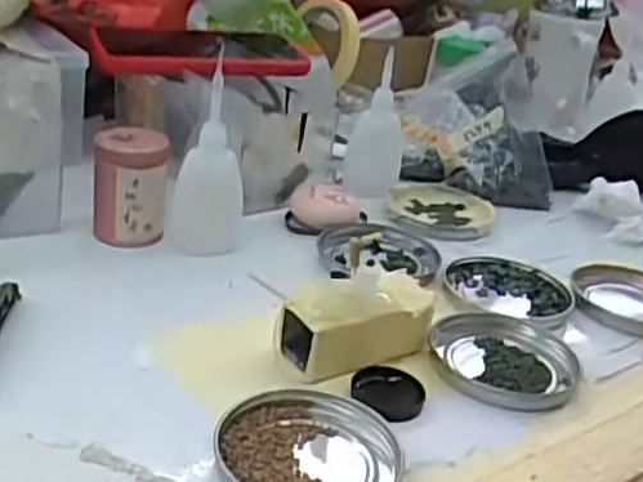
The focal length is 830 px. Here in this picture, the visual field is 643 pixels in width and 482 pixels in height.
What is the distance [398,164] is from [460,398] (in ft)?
1.140

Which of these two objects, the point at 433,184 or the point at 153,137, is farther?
the point at 433,184

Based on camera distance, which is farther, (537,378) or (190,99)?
(190,99)

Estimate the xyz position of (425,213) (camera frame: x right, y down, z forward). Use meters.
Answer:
(0.079, -0.021, 0.633)

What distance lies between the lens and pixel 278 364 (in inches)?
16.71

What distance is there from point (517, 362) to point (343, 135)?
1.249 feet

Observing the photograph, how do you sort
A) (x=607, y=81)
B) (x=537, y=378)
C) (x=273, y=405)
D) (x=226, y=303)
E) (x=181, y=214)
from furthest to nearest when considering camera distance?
1. (x=607, y=81)
2. (x=181, y=214)
3. (x=226, y=303)
4. (x=537, y=378)
5. (x=273, y=405)

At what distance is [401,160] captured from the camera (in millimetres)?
709

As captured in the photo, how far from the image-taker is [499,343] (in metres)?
0.467

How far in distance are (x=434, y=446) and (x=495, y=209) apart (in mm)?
312

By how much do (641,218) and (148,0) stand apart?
45.9 centimetres

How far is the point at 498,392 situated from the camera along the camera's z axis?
41.6cm

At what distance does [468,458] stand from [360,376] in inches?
2.75

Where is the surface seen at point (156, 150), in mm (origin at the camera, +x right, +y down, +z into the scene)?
(-99, -54, 494)

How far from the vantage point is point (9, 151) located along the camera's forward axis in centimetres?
51.0

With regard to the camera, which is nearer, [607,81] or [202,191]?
[202,191]

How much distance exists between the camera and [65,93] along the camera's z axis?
589 millimetres

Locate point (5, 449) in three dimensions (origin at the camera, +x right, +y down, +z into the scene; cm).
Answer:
(-13.0, 8.6, 34.0)

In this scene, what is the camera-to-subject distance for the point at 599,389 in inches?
17.28

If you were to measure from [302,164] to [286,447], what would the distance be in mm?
281

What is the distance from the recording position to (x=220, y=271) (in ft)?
1.638

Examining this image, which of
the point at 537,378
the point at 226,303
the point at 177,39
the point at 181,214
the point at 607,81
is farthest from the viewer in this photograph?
the point at 607,81

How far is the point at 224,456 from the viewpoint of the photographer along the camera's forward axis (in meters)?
0.347
